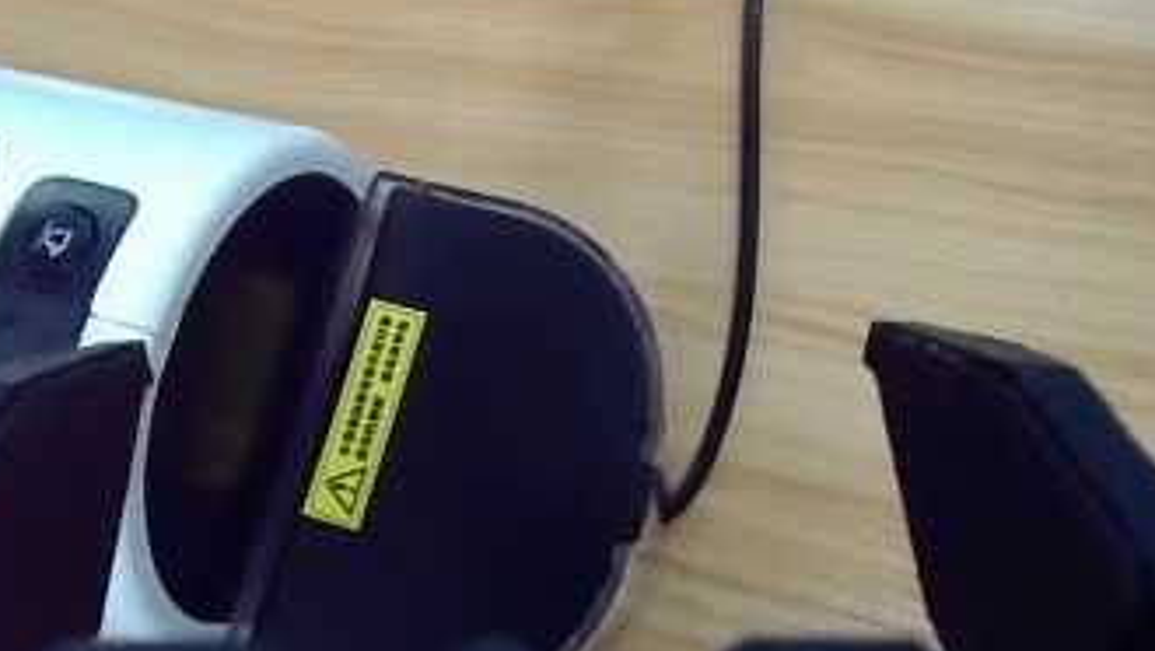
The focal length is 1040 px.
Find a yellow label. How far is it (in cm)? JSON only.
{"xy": [341, 488], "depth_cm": 20.3}
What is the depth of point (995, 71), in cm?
36.2
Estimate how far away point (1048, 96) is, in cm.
35.7
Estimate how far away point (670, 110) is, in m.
0.383
